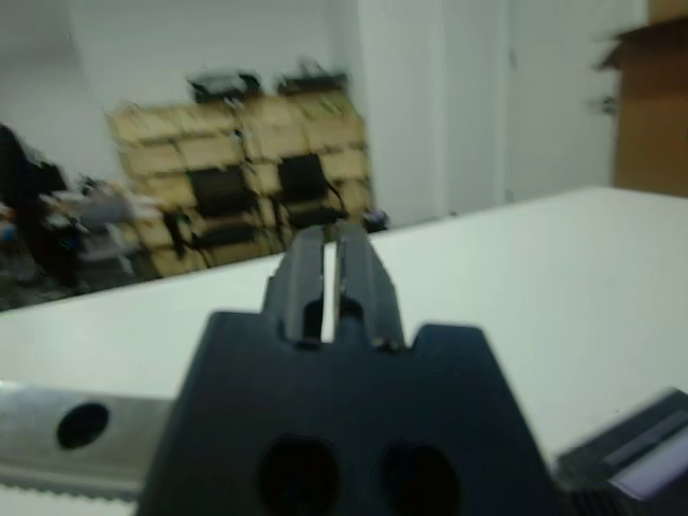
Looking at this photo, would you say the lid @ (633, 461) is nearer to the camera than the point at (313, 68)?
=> yes
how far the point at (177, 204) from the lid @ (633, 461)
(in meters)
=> roughly 2.66 metres
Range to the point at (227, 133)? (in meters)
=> Estimated at 2.41 metres.
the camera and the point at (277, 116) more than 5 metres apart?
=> no
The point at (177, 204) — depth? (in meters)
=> Approximately 2.41 metres.
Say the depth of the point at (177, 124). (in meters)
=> The point at (177, 124) sits about 2.34 metres away.
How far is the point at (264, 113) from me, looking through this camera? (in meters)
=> I'd say 2.39 metres.
